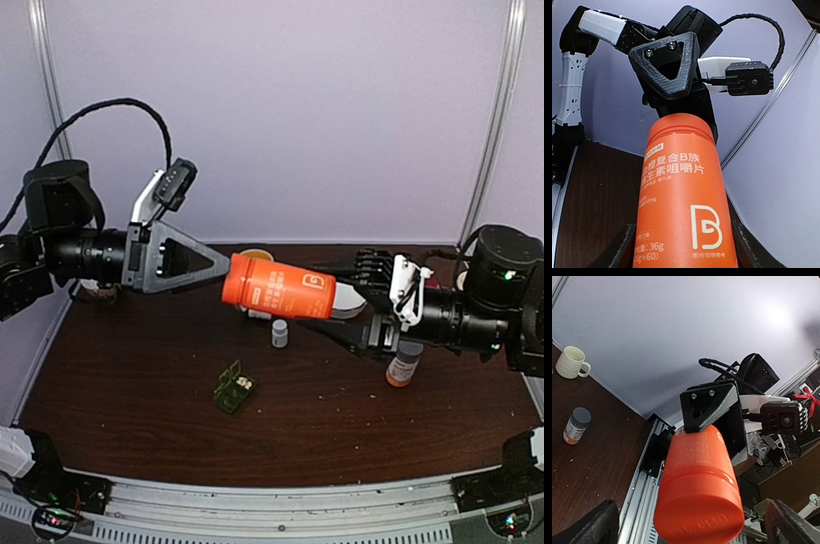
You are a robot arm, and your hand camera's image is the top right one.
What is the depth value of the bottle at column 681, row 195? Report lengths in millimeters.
82 millimeters
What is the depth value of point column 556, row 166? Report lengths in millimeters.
466 millimeters
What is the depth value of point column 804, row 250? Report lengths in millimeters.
508 millimeters
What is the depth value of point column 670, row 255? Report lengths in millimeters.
62 millimeters
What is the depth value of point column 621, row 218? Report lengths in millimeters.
479 millimeters
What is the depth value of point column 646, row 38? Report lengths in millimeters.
269 millimeters
